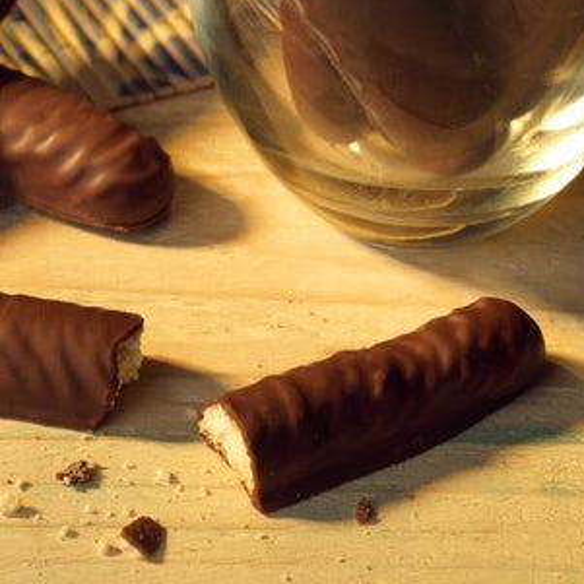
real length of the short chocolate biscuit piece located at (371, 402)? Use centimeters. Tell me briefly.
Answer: 4.8 centimeters.
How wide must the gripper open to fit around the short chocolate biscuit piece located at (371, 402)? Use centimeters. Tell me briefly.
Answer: Probably around 1.6 centimeters.
